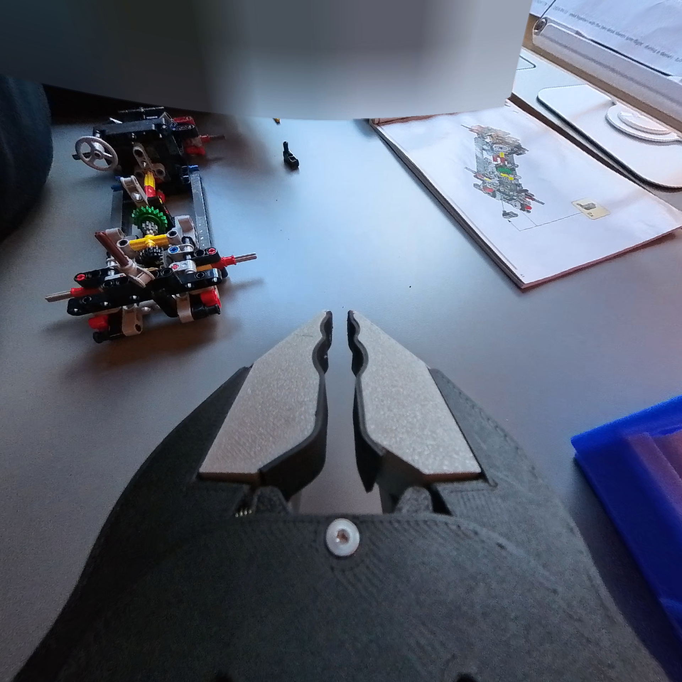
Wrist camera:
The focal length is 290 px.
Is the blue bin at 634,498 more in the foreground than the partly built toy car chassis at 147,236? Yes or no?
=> yes
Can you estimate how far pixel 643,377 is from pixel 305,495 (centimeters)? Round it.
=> ~23cm
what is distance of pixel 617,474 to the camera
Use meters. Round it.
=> ~0.12m
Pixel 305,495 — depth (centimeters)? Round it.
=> ~15cm
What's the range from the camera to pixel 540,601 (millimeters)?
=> ~43mm
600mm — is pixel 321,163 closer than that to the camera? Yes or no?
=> yes
